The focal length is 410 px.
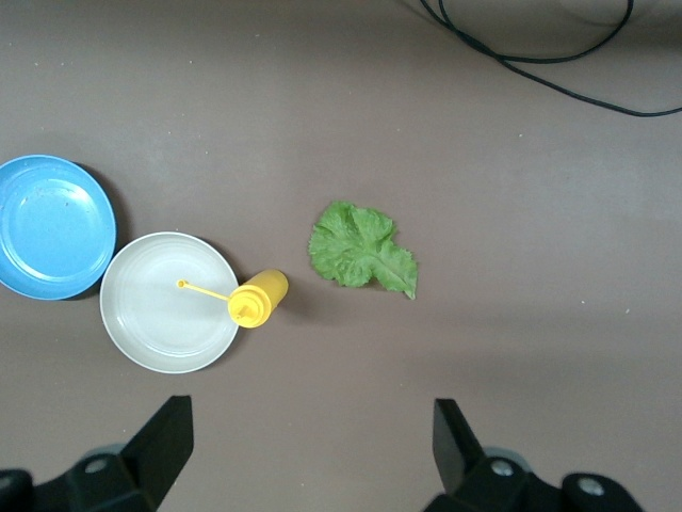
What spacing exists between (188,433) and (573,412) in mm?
617

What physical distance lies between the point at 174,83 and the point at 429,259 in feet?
1.40

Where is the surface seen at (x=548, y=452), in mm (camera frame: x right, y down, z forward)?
(301, 287, 602)

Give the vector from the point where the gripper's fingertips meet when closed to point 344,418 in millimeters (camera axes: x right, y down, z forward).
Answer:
(12, 176, 439)

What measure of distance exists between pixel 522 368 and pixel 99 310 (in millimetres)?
617

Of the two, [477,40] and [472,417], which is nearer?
[477,40]

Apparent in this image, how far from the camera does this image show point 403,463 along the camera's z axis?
0.61 metres

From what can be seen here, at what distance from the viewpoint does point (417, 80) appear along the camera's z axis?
1.820ft

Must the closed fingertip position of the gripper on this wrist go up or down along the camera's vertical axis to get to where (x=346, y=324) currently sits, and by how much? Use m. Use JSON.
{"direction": "down", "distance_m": 0.036}

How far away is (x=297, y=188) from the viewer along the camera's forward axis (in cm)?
57.2

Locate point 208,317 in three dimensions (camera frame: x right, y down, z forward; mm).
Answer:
(-192, 84, 585)

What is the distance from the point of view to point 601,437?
1.963 ft

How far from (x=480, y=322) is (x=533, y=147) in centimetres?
25.2

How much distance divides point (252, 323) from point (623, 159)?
53.7cm

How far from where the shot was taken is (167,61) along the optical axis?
21.98 inches

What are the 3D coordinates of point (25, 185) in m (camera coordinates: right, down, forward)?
(-0.442, -0.101, 0.567)

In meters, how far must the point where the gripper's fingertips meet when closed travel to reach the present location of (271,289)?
0.33

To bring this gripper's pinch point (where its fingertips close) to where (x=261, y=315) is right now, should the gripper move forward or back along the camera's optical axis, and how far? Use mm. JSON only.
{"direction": "forward", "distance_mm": 276}

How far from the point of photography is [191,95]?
0.56 meters

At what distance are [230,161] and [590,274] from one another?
52.8 cm

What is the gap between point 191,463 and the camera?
0.61m

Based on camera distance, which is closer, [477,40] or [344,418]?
[477,40]

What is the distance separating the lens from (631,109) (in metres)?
0.55

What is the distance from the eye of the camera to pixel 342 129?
56.3 cm
